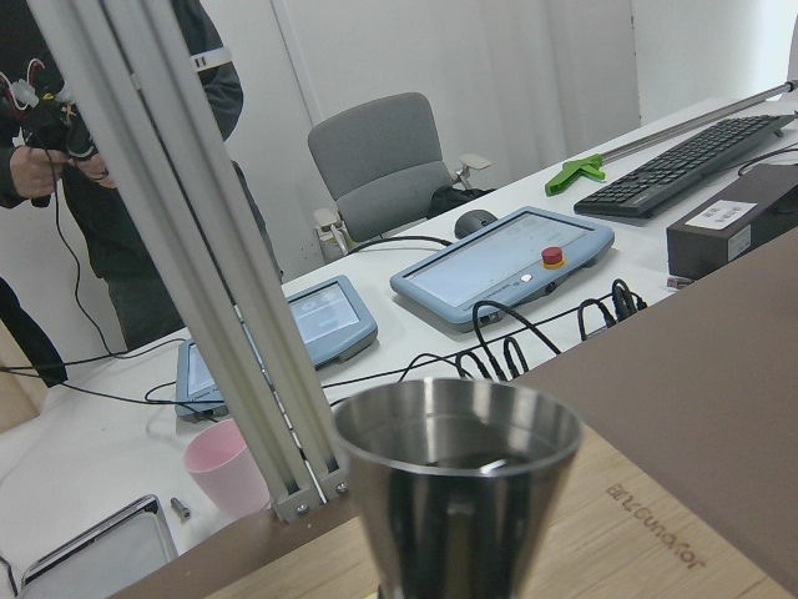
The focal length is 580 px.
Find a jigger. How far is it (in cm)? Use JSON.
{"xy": [437, 502], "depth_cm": 18.8}
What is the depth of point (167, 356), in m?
1.000
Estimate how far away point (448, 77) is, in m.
2.447
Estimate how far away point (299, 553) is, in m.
0.390
